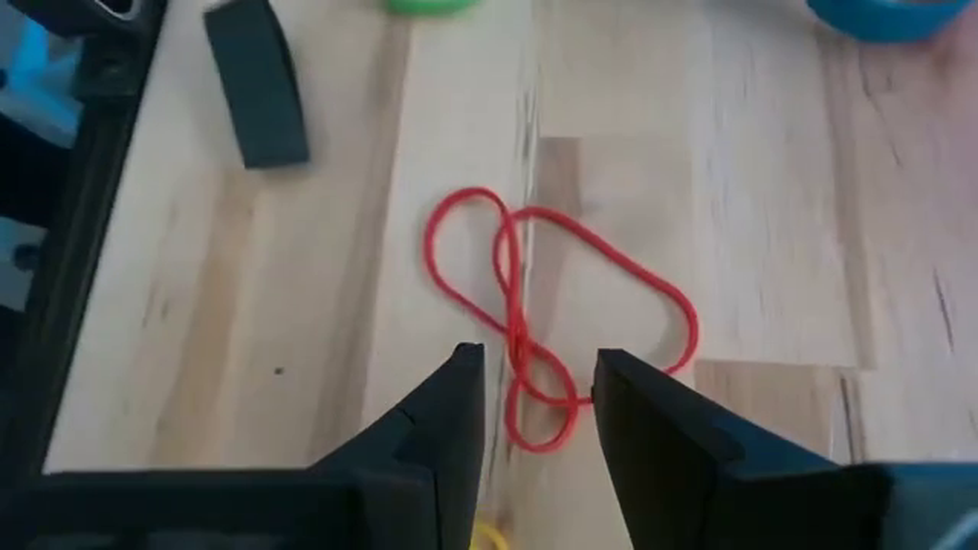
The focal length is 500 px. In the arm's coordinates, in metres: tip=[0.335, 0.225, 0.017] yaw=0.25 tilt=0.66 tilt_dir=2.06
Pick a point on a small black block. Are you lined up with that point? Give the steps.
Small black block: at (249, 46)
Going straight down, the gripper lands at: (552, 369)
Offset right in the image ≈ -0.087 m
Offset up in the image ≈ 0.095 m
Image right, in the arm's axes = (cos(yaw), sin(yaw)) = (cos(0.25), sin(0.25)) = (0.969, 0.247)
Image up, in the arm's axes = (-sin(yaw), cos(yaw)) = (-0.247, 0.969)
Move = offset right × image right + offset up × image up = -0.087 × (0.969, 0.247) + 0.095 × (-0.247, 0.969) = (-0.108, 0.071) m
Target = tip + move = (0.335, 0.225) + (-0.108, 0.071) = (0.227, 0.296) m
Length of the move = √((-0.108)² + 0.071²) = 0.129 m
Lined up (within 0.02 m)? 0.129 ≥ 0.02, so no
